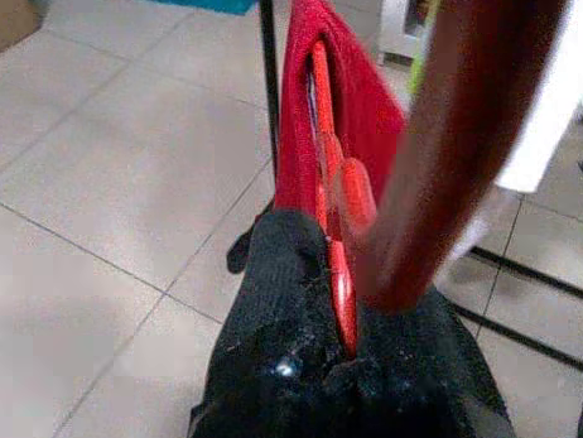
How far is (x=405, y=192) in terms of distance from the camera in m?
0.063

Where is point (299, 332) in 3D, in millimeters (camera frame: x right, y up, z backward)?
(1, -13, -62)

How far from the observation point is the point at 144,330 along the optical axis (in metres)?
0.912

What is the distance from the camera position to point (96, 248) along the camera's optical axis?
1.009 m

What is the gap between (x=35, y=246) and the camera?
101.9cm

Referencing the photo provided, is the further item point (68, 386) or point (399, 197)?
point (68, 386)

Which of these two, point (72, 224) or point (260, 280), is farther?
point (72, 224)

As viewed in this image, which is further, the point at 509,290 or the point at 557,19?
the point at 509,290

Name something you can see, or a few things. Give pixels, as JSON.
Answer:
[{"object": "red hanger", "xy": [335, 219]}]

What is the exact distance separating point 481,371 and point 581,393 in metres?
0.912

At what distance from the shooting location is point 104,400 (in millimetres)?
846

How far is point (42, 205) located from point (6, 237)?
9.5 centimetres

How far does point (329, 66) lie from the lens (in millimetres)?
129

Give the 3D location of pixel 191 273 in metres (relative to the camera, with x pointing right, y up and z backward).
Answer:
(-0.190, -0.100, -0.970)

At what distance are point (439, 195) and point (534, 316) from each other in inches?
37.03

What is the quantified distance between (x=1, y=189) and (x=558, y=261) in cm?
114.8

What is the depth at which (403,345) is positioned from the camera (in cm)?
6.2

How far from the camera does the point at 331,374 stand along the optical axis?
0.060 m
